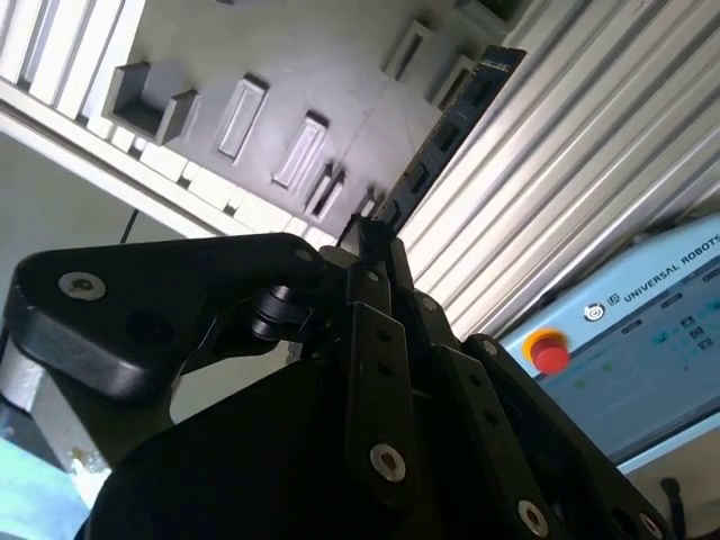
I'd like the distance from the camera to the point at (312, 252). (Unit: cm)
11.4 cm
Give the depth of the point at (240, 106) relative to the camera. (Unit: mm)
300 mm
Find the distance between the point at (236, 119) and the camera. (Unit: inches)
12.0 in
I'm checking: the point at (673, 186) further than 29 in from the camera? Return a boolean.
false
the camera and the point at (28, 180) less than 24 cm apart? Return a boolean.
false
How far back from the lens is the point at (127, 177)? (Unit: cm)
34.0 cm
